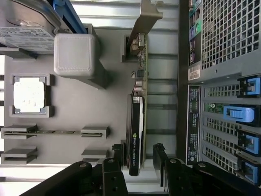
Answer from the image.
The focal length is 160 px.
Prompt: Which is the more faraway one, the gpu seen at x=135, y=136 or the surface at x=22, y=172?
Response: The surface at x=22, y=172.

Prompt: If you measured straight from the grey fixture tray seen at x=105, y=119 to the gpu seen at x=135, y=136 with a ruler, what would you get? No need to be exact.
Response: 9 centimetres.

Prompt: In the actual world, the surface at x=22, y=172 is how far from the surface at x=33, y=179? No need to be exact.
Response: 2 centimetres.

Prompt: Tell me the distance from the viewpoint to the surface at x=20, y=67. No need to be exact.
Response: 24 centimetres.

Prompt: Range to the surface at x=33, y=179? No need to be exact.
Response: 26 centimetres.

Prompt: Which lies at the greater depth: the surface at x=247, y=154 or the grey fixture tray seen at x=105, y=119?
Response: The grey fixture tray seen at x=105, y=119.

